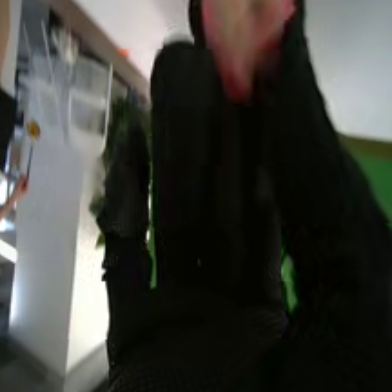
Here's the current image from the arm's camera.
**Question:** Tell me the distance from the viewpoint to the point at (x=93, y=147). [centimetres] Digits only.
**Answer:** 249.3

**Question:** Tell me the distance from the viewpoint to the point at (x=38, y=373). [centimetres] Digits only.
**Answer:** 264.7

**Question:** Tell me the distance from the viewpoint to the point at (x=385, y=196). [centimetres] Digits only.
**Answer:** 83.0

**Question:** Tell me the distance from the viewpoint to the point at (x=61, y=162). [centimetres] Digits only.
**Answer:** 257.4

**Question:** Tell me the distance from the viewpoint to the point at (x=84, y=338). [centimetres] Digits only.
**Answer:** 279.5

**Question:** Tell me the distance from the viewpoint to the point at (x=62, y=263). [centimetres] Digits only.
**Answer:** 256.8

